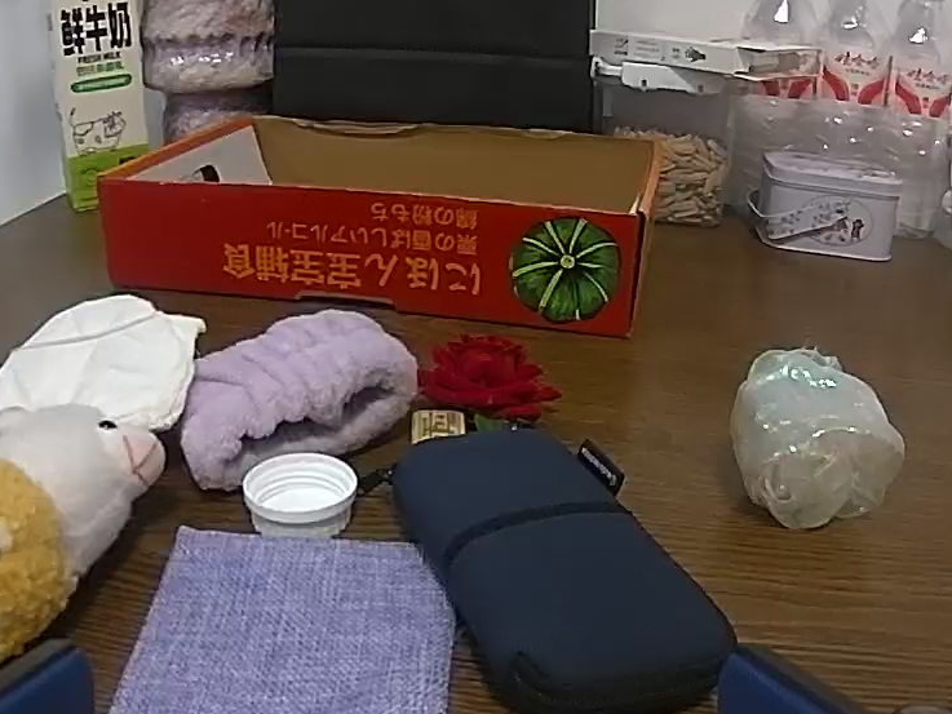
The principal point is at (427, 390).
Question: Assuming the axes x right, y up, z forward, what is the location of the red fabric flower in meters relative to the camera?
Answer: (0.033, 0.020, 0.403)

